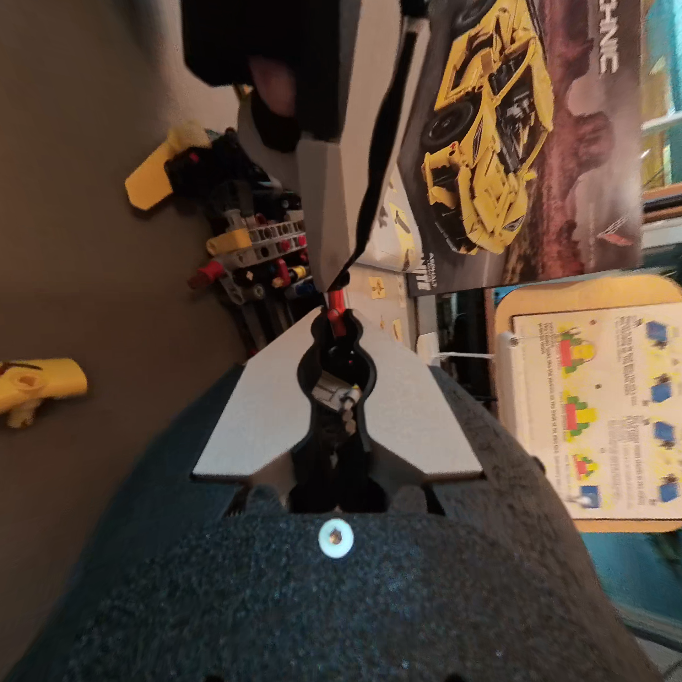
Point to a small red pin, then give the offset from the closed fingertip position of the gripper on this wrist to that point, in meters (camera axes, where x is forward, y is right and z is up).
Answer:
[335,310], offset (-0.011, -0.002, 0.000)

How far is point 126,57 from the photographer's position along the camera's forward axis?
11.4 cm

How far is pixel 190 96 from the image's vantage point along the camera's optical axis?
138 mm

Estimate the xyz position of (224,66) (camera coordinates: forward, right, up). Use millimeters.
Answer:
(88, -36, 85)

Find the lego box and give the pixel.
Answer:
(517, 147)

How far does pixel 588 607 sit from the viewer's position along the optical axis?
0.147ft

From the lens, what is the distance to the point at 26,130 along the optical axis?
0.088 m

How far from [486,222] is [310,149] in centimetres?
36.5

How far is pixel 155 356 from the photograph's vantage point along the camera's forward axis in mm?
116

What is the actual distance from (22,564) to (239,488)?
0.259ft

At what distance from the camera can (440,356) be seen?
54.8 cm

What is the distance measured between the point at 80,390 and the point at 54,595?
6.3cm

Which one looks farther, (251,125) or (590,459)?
(590,459)

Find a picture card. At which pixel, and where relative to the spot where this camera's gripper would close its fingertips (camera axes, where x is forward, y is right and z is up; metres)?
(590,406), offset (0.235, 0.339, -0.103)

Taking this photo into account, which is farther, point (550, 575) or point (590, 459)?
point (590, 459)

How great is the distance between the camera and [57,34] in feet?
0.315

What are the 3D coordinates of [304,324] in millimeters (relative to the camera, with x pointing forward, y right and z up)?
(117, -15, 7)

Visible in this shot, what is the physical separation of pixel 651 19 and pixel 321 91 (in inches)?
209.84

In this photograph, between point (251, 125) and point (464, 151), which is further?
point (464, 151)

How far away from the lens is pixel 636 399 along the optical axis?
382 mm
